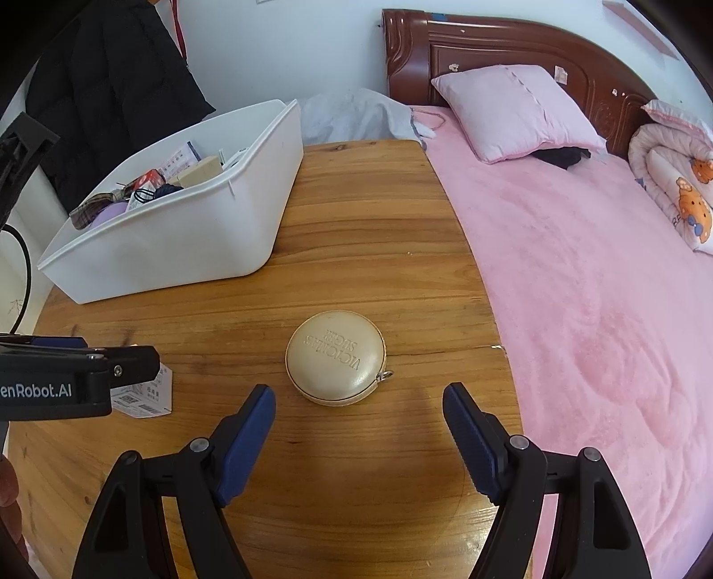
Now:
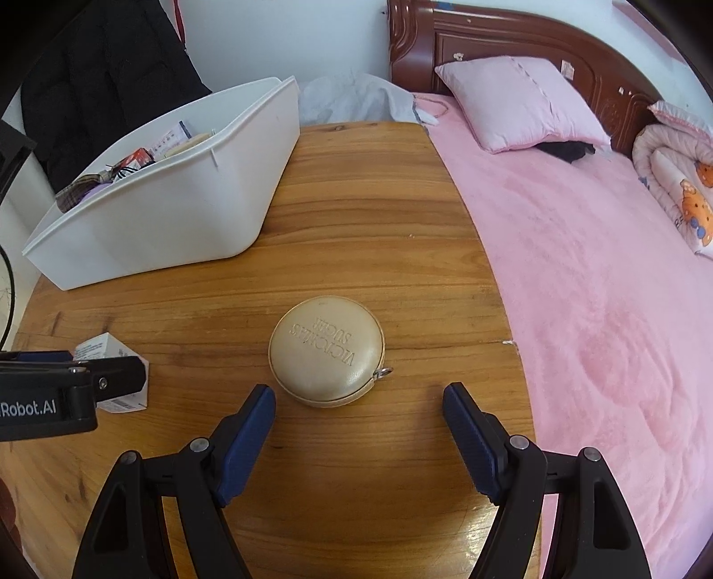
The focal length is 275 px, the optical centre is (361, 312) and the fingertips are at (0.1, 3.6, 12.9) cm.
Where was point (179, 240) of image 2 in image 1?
[197, 260]
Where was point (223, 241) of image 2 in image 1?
[237, 261]
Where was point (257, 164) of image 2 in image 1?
[267, 189]
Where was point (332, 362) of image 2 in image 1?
[341, 367]
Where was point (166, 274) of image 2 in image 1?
[182, 291]
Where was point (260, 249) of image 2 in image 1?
[271, 267]
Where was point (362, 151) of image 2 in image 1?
[362, 172]
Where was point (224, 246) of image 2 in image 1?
[238, 265]
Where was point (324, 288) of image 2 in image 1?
[331, 303]
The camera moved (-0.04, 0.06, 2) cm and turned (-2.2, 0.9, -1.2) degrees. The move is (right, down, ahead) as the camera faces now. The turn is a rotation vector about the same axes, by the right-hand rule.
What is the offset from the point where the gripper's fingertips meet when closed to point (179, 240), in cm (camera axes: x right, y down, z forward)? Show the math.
Match in image 1: (197, 260)
Lens distortion: too large to triangulate
Depth by eye ≈ 14.6 cm
Right of the camera ≈ -11.8 cm
Down from the camera ≈ -4.7 cm
From the fingertips = (right, down, depth) - fingertips = (-11.8, -4.7, 14.6) - (0.1, 3.6, 12.9) = (-11.9, -8.3, 1.7) cm
Between the fingers? no
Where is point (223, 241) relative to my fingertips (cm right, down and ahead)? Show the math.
Match in image 1: (237, 261)
Lens distortion: too large to triangulate
Depth by eye ≈ 15.3 cm
Right of the camera ≈ -8.7 cm
Down from the camera ≈ -4.5 cm
From the fingertips = (right, down, depth) - fingertips = (-8.7, -4.5, 15.3) - (0.1, 3.6, 12.9) = (-8.8, -8.1, 2.4) cm
Between the fingers? no
